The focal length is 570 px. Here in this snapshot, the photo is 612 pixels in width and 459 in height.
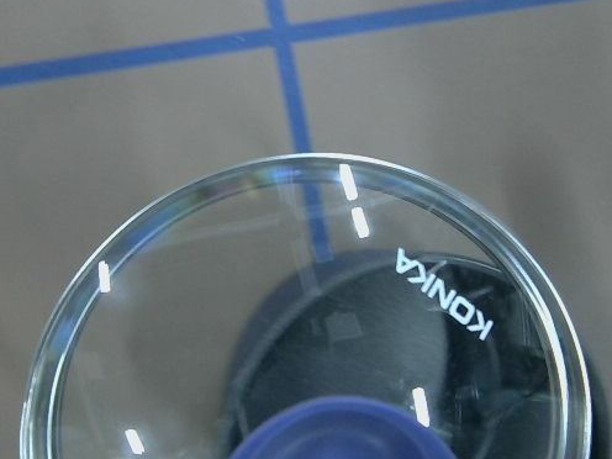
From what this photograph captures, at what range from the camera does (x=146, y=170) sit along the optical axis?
1.006ft

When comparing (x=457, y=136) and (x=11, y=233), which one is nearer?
(x=11, y=233)

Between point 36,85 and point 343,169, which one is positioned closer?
point 343,169

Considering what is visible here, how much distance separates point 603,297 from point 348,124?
0.188 metres

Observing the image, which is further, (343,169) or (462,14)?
(462,14)

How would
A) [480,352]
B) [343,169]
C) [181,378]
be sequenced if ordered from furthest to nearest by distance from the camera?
[181,378] → [480,352] → [343,169]

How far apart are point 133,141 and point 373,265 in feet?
0.480

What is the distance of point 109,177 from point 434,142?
18.3 cm

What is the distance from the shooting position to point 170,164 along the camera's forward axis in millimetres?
308

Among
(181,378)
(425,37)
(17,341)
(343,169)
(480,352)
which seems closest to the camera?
(343,169)

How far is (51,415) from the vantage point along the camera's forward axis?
192 mm

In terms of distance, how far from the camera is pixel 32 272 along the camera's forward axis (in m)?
0.300

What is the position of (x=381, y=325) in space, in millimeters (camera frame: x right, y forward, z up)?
(33, 252, -41)

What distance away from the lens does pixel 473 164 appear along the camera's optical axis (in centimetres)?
33.3

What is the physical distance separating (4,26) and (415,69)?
0.223m

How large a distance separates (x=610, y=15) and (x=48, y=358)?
0.351m

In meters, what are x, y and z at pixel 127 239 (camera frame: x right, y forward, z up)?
(-0.062, 0.200, -0.004)

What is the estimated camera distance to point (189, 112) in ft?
1.011

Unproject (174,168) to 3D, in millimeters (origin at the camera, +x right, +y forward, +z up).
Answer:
(-71, 309, 33)

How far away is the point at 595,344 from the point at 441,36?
0.206 metres

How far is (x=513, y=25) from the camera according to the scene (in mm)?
332

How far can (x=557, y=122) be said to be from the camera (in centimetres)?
33.9

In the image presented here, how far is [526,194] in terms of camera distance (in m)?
0.339
